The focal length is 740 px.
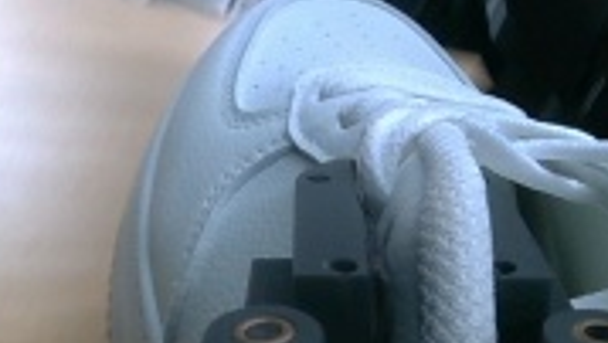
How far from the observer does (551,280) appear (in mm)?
87

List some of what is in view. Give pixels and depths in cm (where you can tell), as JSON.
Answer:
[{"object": "sneaker", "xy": [249, 157], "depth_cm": 16.3}, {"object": "white lace", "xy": [456, 327]}]

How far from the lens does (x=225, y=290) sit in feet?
0.478

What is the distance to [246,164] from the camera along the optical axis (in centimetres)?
16.2

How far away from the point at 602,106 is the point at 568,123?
0.78 inches

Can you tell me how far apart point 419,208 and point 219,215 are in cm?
6.9

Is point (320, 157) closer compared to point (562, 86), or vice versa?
point (320, 157)

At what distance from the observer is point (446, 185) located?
98 mm

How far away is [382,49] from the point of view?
205 millimetres

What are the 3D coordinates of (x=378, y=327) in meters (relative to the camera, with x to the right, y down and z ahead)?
(0.010, 0.020, 0.093)

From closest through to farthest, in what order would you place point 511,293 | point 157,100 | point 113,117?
point 511,293, point 113,117, point 157,100

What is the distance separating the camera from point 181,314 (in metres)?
0.152

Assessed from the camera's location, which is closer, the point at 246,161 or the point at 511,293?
the point at 511,293

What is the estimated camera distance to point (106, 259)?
0.273 meters

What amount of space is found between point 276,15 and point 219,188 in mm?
60

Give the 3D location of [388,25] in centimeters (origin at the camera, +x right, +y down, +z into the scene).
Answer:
(2.5, -4.2, 21.5)

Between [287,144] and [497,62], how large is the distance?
0.500ft

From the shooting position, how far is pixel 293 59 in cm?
19.1
